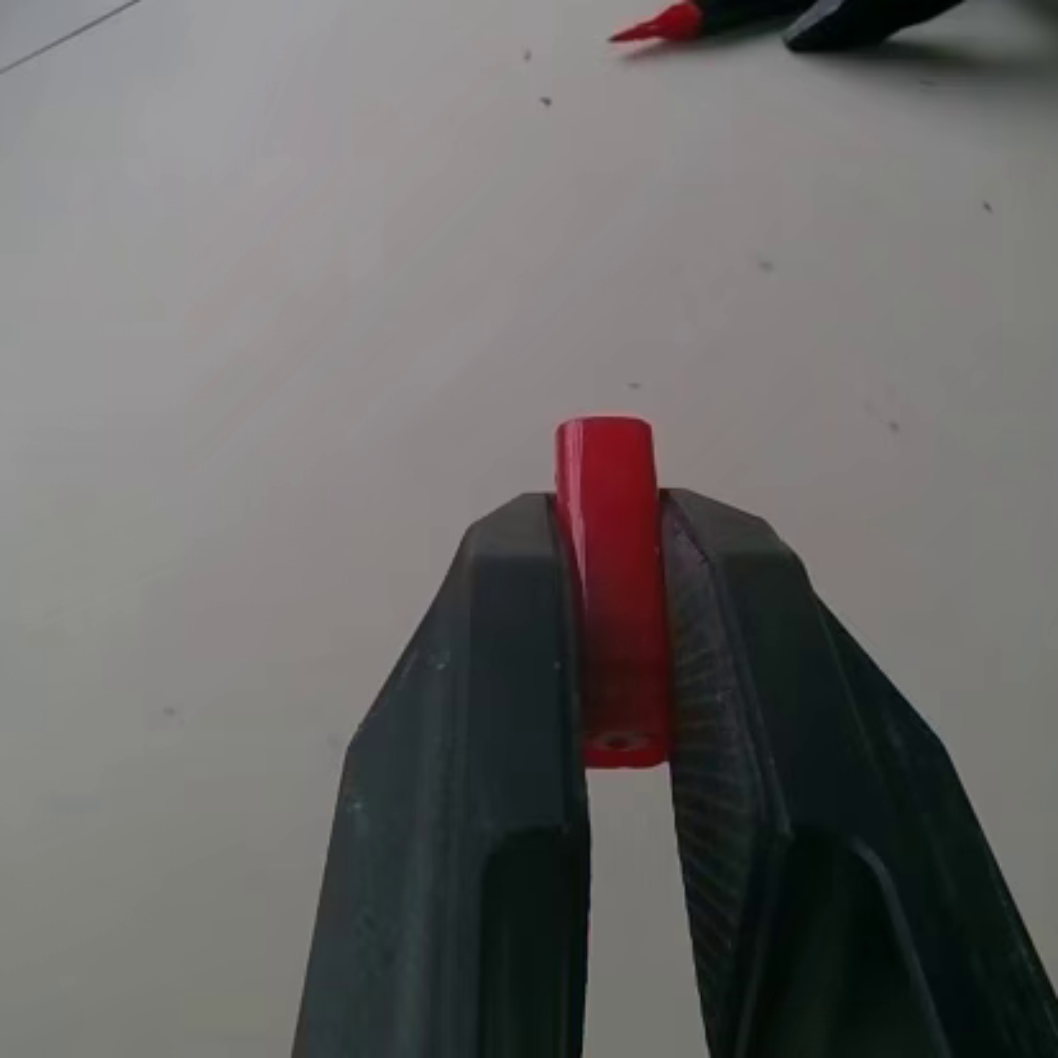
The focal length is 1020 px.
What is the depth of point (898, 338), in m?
0.241
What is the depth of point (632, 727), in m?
0.084
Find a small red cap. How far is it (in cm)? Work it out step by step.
Position in the image: (609, 601)
Endpoints: (601, 418), (628, 765)
Apparent size = √((628 - 601)² + (765 - 418)²) = 348 px
Real size ≈ 3.2 cm
Distance from the camera = focal length · real size / apparent size = 1020 · 3.2 / 348 = 9.4 cm
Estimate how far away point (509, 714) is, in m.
0.065
